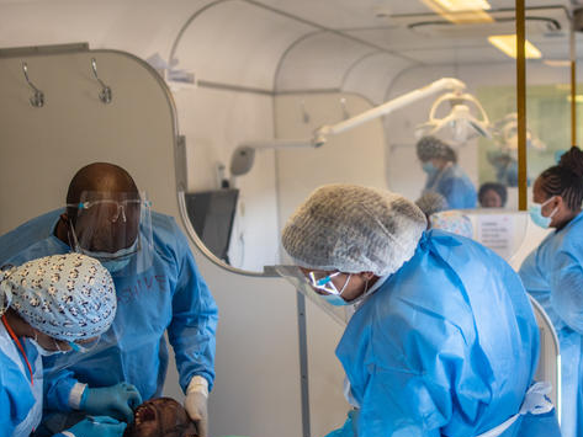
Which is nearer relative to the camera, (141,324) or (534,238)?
(141,324)

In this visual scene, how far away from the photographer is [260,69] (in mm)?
7169

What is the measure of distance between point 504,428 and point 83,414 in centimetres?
135

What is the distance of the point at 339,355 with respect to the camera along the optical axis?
2376mm

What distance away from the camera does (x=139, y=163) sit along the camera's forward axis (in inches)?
131

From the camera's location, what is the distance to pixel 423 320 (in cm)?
207

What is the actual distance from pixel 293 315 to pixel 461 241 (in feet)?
3.44

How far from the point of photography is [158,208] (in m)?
3.31

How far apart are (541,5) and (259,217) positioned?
303 cm

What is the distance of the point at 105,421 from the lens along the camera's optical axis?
2.58 meters

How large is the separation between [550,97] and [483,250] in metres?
7.46

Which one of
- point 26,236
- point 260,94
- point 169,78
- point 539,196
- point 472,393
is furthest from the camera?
point 260,94

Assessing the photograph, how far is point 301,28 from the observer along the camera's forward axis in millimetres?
6738

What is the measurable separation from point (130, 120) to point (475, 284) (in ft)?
5.45

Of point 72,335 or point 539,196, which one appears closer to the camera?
point 72,335

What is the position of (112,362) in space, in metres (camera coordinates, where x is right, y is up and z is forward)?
(-0.60, -0.49, 2.92)

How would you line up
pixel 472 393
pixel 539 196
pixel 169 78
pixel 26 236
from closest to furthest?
pixel 472 393 < pixel 26 236 < pixel 539 196 < pixel 169 78

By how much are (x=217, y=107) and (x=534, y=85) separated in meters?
4.29

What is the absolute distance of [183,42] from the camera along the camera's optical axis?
5724mm

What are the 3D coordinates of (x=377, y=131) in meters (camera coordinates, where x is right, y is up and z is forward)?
(0.77, 0.77, 7.34)

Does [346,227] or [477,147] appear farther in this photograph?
[477,147]

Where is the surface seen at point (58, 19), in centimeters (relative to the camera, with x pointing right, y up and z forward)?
(-112, 97, 433)

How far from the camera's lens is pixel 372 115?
484cm
